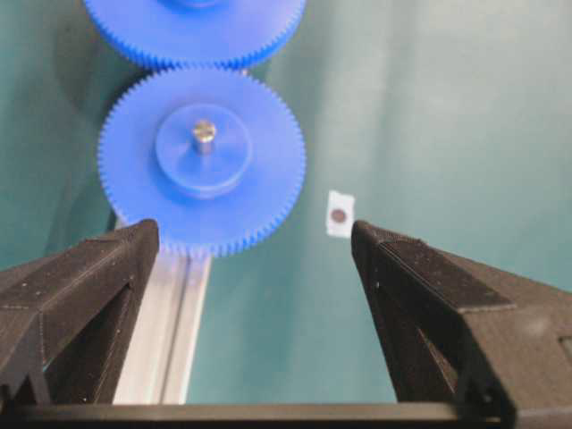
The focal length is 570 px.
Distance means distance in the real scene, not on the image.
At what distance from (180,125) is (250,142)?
41mm

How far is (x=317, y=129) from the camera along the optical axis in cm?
42.0

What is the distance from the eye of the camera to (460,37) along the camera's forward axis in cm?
47.3

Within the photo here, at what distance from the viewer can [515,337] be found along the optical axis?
0.273 ft

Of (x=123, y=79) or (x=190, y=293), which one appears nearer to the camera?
(x=190, y=293)

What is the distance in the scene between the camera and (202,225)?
1.054ft

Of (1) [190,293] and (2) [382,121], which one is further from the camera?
(2) [382,121]

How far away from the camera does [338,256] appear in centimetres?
38.7

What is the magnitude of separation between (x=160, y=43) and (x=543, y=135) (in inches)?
11.86

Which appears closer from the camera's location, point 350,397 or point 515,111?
point 350,397

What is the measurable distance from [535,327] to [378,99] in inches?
14.52

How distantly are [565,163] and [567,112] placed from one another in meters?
0.05

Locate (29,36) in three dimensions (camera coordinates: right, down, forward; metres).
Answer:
(-0.184, -0.131, 0.422)

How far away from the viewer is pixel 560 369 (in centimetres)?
7.6

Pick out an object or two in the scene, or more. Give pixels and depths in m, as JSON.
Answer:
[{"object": "small gear", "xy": [142, 170], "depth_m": 0.328}]

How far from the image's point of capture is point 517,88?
46.1 centimetres

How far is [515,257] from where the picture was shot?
40.4 centimetres

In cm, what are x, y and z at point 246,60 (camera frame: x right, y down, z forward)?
(-1.9, -9.8, 37.0)
